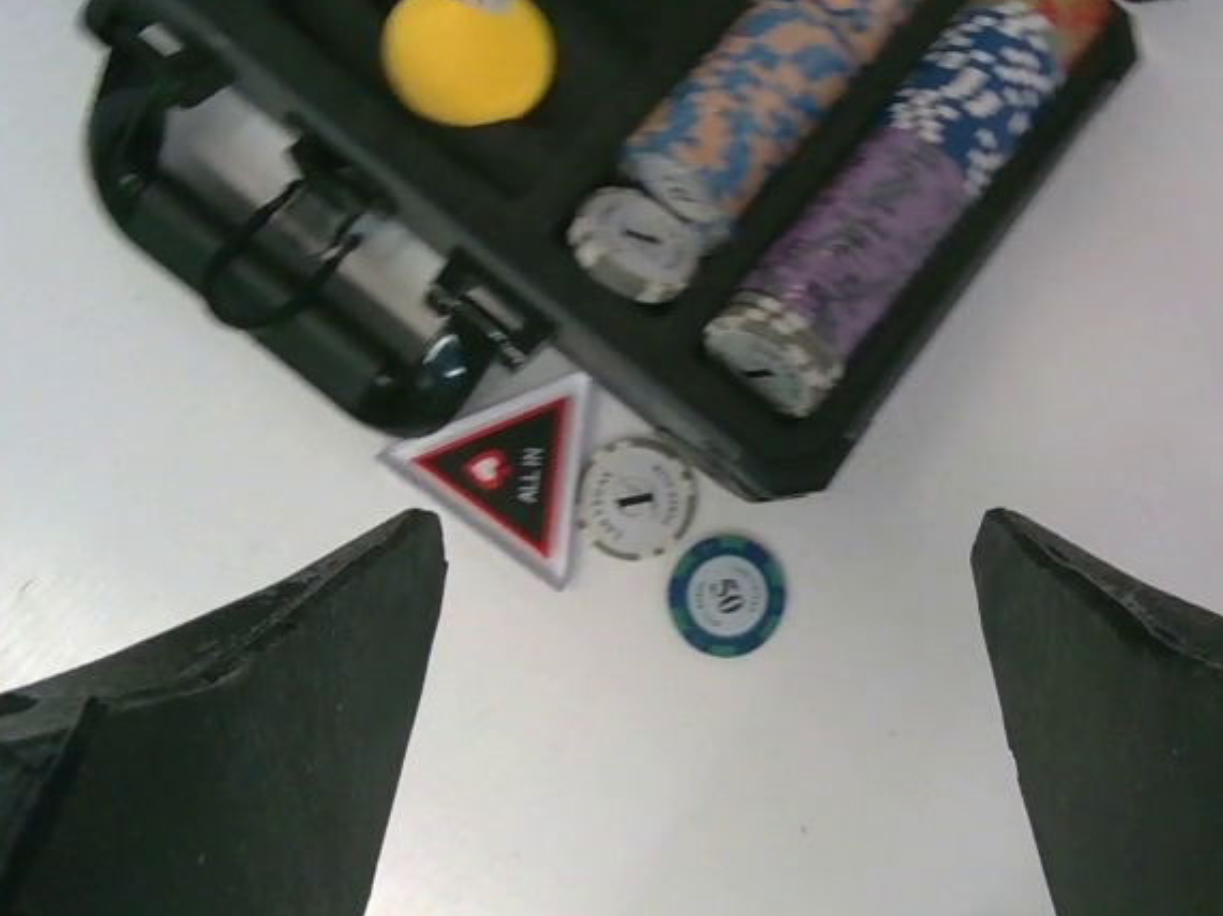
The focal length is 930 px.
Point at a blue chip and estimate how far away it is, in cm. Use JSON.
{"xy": [728, 593], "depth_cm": 30.8}
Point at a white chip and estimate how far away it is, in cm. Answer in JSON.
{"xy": [638, 496], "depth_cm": 30.7}
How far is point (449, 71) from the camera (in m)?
0.279
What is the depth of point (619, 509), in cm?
30.5
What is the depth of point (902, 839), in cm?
30.8
